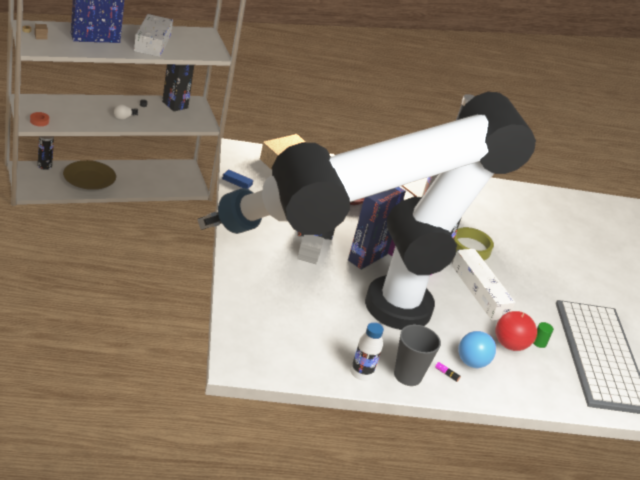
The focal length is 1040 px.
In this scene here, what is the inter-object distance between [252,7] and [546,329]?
3.481 meters

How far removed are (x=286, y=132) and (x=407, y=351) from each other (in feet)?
8.751

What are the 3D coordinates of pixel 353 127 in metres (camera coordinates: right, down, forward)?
(0.147, -0.494, 4.555)

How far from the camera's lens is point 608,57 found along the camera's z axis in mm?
5759

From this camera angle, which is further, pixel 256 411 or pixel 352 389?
pixel 256 411

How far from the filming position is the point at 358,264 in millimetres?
2141

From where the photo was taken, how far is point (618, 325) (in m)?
2.136

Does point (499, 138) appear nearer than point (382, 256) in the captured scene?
Yes

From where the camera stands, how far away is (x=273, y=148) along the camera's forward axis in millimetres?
2364

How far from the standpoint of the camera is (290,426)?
10.006ft

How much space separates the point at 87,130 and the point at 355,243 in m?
1.716

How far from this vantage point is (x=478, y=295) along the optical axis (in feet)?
6.984

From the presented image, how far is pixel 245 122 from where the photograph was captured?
14.451 feet

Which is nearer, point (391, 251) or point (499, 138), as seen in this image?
point (499, 138)

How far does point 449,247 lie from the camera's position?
1.916 metres

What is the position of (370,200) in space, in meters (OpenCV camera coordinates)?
(0.100, -0.078, 2.058)

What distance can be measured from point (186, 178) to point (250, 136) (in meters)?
0.473
